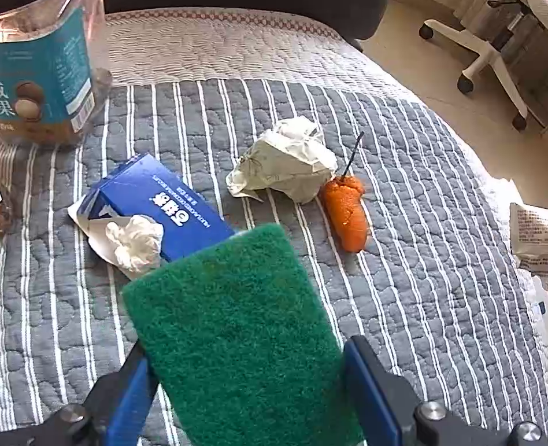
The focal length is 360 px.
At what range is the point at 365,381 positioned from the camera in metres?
0.086

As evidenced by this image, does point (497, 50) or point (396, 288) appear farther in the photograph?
point (497, 50)

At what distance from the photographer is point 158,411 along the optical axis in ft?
0.608

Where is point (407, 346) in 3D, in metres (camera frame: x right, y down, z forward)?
(0.108, 0.096, 0.257)

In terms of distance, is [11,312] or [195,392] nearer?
[195,392]

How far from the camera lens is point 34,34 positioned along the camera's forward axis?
0.490 ft

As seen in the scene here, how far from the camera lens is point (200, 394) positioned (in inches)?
3.62

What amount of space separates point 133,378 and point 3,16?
0.203m

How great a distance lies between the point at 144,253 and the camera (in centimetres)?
20.9

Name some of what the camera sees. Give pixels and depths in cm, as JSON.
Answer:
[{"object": "white tissue", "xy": [136, 242], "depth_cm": 20.9}, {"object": "striped quilt", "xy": [411, 351], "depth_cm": 25.6}, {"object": "crumpled paper ball", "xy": [289, 160], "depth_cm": 25.6}, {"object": "blue carton", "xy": [163, 212], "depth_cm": 22.5}, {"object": "orange scrap", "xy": [347, 212], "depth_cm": 27.5}]

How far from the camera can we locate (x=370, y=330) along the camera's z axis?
0.256 metres

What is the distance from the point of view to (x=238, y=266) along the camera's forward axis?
10.6cm

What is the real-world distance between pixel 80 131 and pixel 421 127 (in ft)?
1.178

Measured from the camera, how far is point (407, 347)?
25.7cm

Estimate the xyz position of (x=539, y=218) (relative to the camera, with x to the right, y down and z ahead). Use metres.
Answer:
(0.204, -0.008, 0.217)

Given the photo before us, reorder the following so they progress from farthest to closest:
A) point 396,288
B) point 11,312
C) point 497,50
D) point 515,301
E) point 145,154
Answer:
point 497,50
point 515,301
point 396,288
point 145,154
point 11,312

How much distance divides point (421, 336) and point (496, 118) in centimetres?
121.3

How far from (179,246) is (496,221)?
0.358 m
